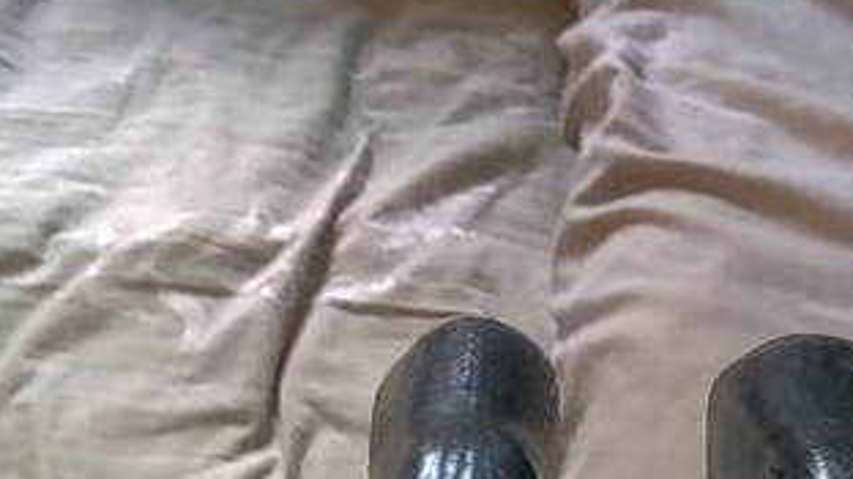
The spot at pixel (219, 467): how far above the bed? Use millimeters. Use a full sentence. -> Relative to the bed, the height of the spot at pixel (219, 467) is 0 mm.
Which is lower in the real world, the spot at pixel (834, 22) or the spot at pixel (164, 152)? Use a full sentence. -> The one that's lower is the spot at pixel (164, 152).
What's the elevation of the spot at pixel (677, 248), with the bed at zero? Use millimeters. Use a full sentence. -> Relative to the bed, the height of the spot at pixel (677, 248) is 104 mm.
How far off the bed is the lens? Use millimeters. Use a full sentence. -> The camera is 415 mm above the bed.
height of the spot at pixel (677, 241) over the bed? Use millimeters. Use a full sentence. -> Measured up from the bed, the spot at pixel (677, 241) is at 104 mm.
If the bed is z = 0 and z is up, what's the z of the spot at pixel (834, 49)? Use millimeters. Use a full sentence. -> Measured up from the bed, the spot at pixel (834, 49) is at 110 mm.
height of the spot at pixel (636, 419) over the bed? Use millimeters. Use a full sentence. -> Measured up from the bed, the spot at pixel (636, 419) is at 98 mm.
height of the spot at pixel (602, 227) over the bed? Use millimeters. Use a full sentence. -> The spot at pixel (602, 227) is 81 mm above the bed.
